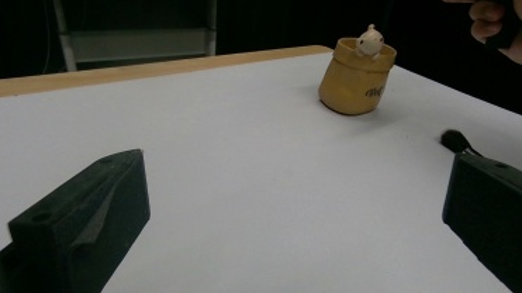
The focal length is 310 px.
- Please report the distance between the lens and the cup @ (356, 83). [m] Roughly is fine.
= 0.36
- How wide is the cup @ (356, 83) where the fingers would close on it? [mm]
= 72
